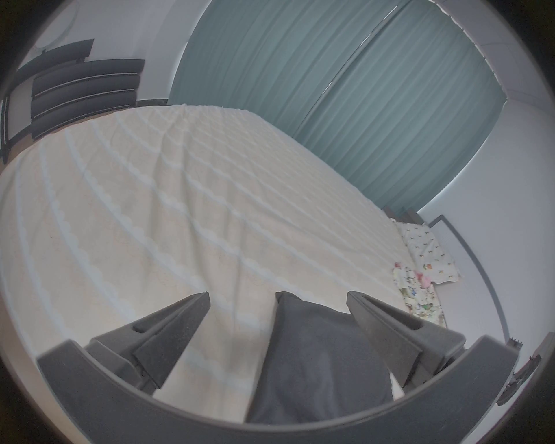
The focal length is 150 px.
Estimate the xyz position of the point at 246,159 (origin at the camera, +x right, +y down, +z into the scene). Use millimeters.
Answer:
(-92, -189, 434)

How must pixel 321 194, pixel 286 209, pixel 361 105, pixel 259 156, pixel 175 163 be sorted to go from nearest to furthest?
pixel 175 163 → pixel 286 209 → pixel 259 156 → pixel 321 194 → pixel 361 105

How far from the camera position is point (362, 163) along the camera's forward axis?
4.323 feet

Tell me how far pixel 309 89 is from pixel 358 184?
1.041 m

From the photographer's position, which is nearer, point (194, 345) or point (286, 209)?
point (194, 345)

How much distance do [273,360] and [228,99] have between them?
1.850 m

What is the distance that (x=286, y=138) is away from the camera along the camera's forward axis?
96.5cm

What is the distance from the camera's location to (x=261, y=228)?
0.287 meters

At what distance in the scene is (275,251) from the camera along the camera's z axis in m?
0.269

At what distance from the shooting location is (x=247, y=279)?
0.208m

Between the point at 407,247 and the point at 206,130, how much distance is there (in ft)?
4.903

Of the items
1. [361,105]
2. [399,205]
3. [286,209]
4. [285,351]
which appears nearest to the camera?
[285,351]

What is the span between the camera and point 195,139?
0.362 m

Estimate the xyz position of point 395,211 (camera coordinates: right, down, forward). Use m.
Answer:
(1.414, -0.131, 1.512)

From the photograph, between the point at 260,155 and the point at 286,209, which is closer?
the point at 286,209

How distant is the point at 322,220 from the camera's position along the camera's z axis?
0.445m

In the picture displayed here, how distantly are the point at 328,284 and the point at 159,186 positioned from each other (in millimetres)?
365

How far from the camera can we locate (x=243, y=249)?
236 millimetres

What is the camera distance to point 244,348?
5.70 inches

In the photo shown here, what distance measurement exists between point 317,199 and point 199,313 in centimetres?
50.6

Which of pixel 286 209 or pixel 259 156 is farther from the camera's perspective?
pixel 259 156

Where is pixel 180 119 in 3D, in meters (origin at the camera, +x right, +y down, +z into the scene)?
(-0.325, -0.346, 0.390)

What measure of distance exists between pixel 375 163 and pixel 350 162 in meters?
0.267
